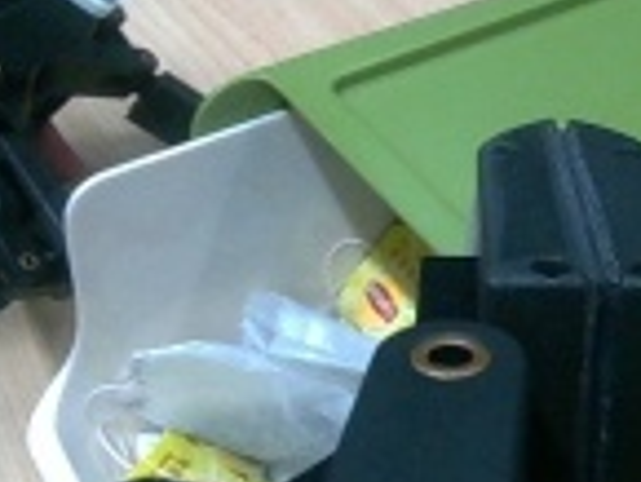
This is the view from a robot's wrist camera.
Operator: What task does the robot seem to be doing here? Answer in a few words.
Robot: Handling a container of tea bags
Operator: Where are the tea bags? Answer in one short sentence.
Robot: The tea bags are in the white container.
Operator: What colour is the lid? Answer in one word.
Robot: Green
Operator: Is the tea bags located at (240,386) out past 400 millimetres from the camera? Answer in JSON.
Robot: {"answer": false}
